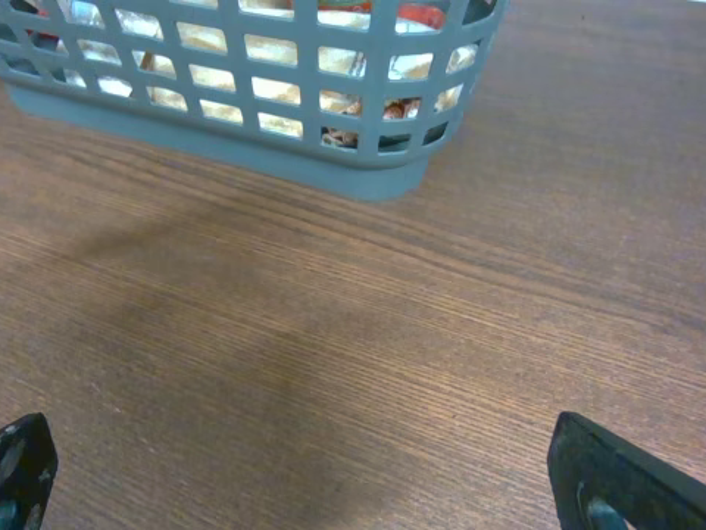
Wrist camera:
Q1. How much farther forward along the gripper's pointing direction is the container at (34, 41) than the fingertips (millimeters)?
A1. 243 mm

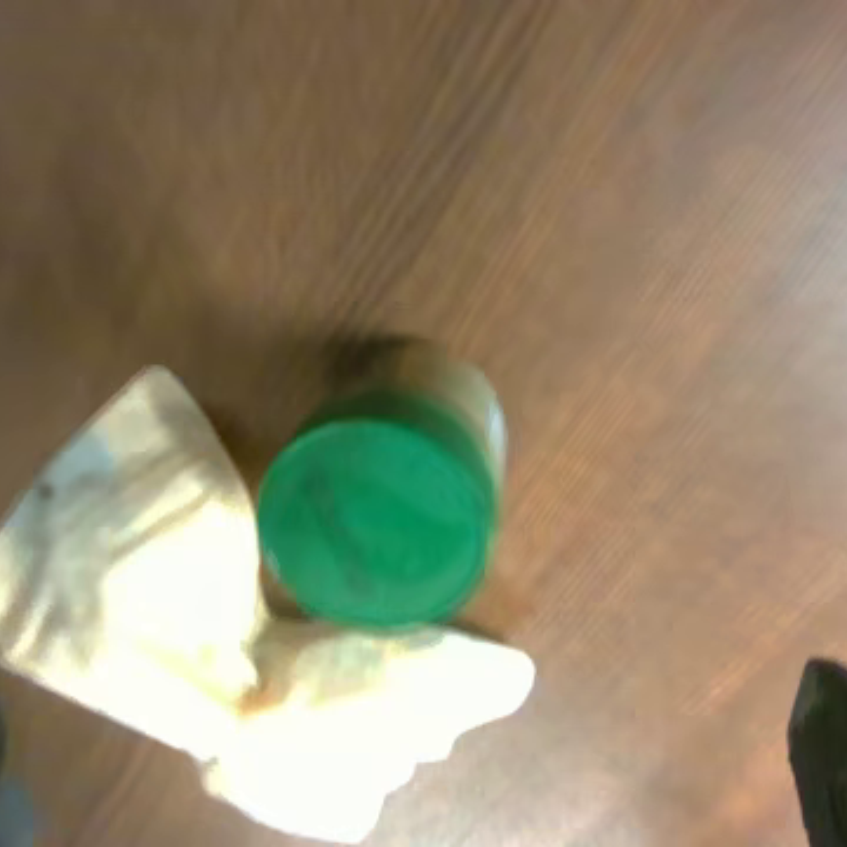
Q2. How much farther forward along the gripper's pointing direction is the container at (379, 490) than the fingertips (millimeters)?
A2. 106 mm

